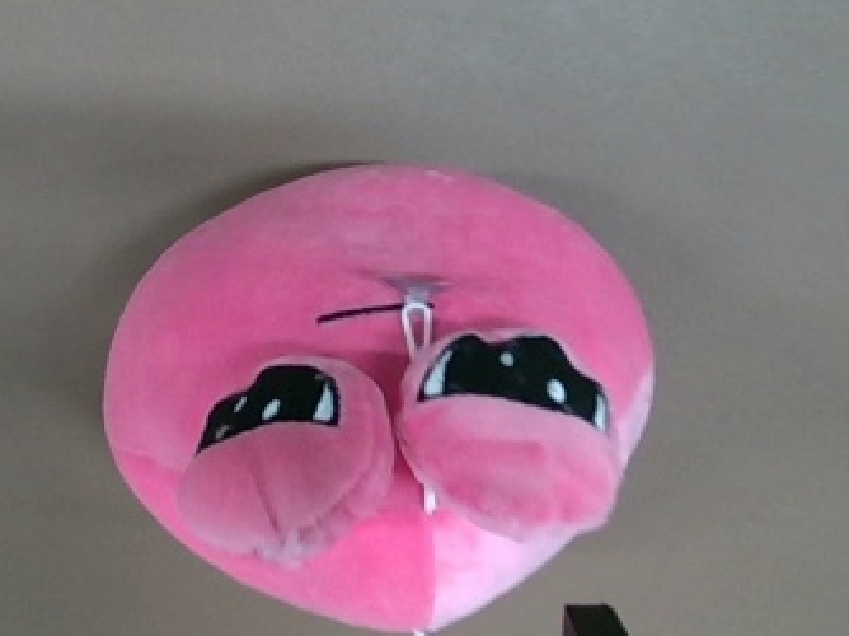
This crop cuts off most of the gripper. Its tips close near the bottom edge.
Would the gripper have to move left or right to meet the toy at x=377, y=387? right
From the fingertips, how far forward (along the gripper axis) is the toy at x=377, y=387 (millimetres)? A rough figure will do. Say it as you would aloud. eighty-six millimetres
